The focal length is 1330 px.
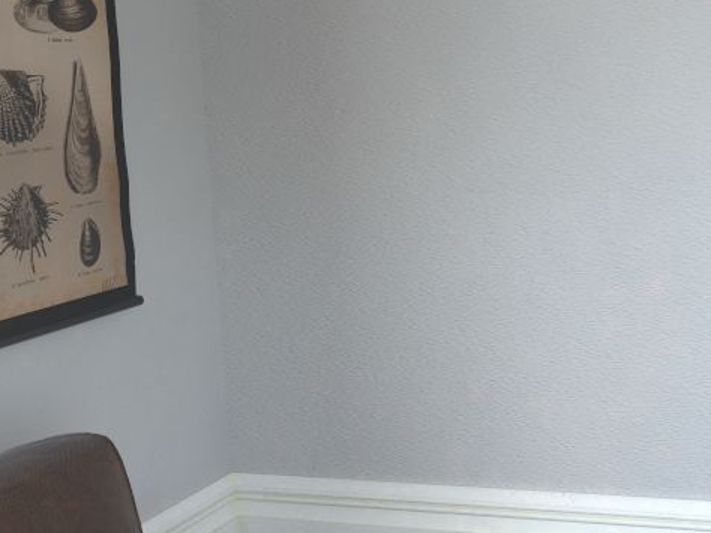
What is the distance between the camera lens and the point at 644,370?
3083 mm

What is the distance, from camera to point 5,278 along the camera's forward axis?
2.79m

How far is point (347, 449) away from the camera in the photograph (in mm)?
3465

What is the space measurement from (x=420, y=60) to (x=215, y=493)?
1.24 m

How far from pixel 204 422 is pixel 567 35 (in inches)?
53.8

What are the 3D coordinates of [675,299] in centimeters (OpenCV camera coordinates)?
(73, 8, 302)

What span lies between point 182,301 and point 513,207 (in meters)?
0.88

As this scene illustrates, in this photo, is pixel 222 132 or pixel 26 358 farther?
pixel 222 132

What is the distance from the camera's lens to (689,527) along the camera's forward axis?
3067 mm

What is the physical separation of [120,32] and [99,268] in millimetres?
568

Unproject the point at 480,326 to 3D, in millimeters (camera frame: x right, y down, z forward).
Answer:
(305, 145, 3248)

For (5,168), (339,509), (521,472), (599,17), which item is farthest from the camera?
(339,509)

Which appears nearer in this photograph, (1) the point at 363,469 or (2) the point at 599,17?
(2) the point at 599,17

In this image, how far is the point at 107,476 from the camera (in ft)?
7.13

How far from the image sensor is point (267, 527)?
140 inches

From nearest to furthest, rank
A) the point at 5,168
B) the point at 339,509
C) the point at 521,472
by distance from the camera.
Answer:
1. the point at 5,168
2. the point at 521,472
3. the point at 339,509

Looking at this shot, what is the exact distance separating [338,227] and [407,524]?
2.49ft

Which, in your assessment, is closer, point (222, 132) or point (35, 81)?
point (35, 81)

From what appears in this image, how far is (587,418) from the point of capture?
10.4 feet

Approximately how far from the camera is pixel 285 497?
3538 millimetres

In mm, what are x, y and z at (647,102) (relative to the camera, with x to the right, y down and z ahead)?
(665, -371, 2978)

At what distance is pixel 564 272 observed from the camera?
10.3 ft

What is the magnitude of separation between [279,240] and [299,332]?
0.24m
